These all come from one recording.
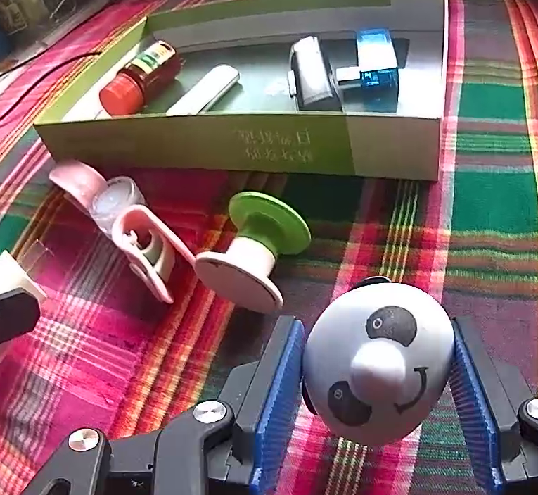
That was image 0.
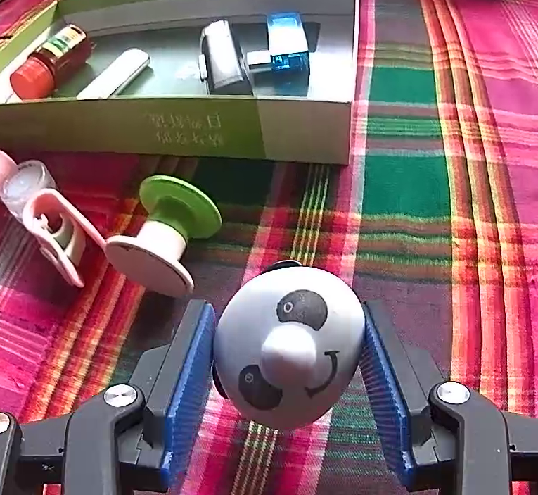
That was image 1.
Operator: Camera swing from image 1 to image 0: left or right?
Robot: left
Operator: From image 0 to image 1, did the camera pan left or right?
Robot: right
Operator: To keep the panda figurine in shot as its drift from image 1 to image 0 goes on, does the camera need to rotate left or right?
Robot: right
